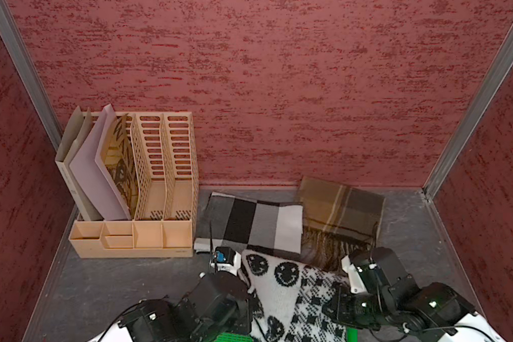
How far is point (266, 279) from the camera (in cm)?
84.4
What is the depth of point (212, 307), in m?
0.501
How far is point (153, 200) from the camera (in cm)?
118.9
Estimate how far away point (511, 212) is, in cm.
89.9
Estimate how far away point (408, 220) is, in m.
1.162
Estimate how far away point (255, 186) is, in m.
1.265
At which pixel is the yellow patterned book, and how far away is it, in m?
(117, 160), 1.012 m
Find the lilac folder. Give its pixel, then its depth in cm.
(104, 199), 101.2 cm
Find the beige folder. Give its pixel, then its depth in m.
(86, 211), 0.993 m
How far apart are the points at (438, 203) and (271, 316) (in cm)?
81.7
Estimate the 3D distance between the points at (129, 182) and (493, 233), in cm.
101.3
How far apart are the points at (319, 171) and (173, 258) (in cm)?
55.3
